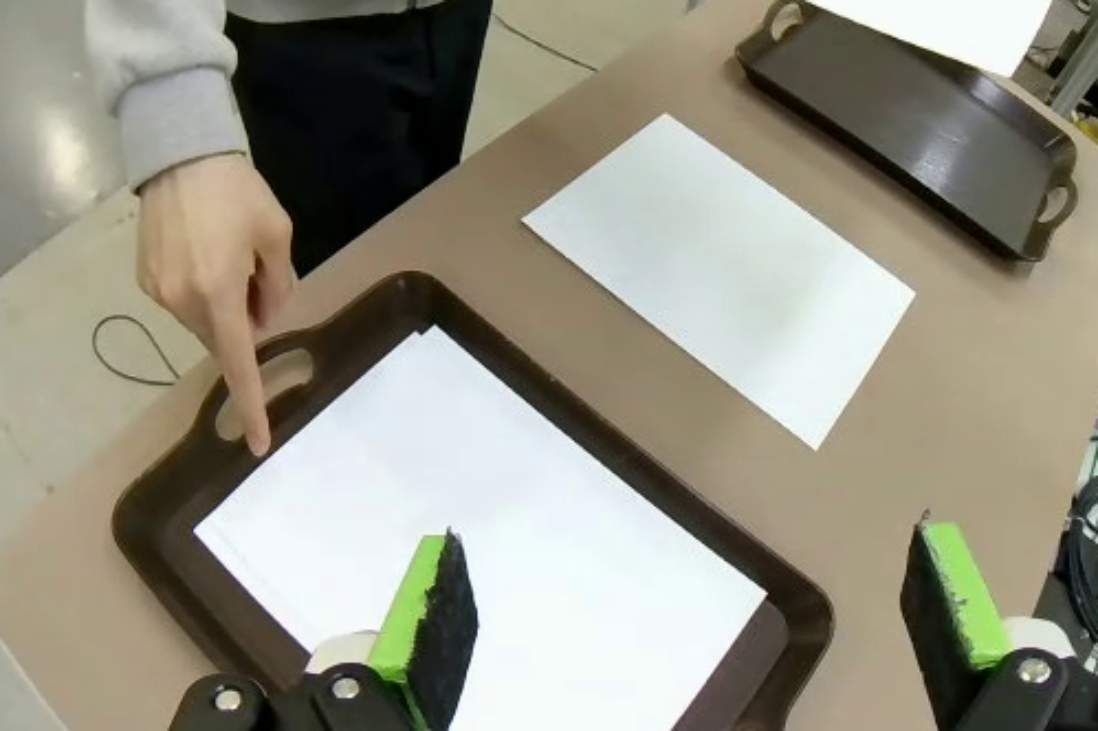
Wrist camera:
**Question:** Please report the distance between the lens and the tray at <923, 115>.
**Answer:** The depth is 88.0 centimetres.

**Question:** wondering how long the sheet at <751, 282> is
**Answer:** Looks like 29.2 centimetres.

